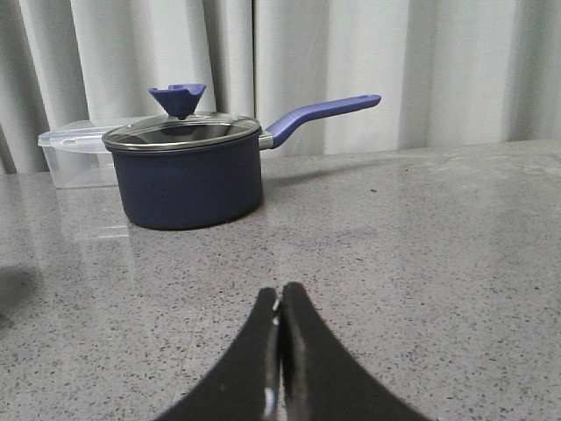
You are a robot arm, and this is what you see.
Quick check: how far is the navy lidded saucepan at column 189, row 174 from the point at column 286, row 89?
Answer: 30.1 cm
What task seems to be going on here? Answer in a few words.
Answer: Probably reaching for the saucepan
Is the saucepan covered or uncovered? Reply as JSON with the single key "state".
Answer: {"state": "covered"}
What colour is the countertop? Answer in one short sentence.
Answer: The countertop is speckled grey.
